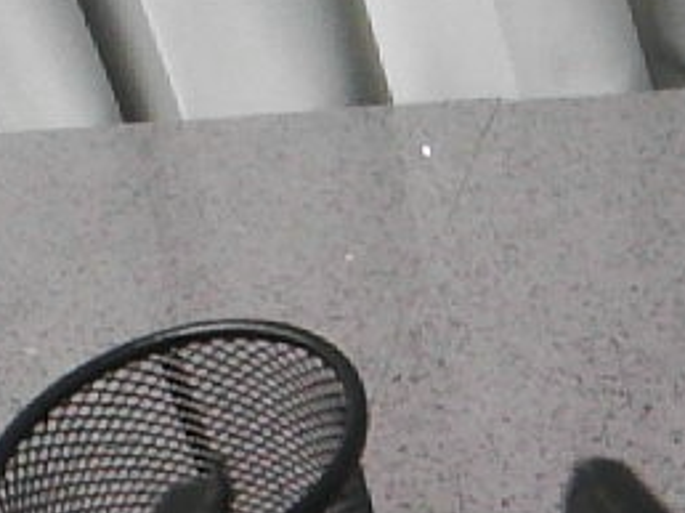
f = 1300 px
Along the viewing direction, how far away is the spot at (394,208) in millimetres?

562 mm

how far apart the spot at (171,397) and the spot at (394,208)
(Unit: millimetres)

240 mm

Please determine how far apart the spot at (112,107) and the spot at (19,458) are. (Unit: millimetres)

433 mm

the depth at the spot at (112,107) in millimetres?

724 mm

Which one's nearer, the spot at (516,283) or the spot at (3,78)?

The spot at (516,283)

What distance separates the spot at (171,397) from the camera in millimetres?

339 mm

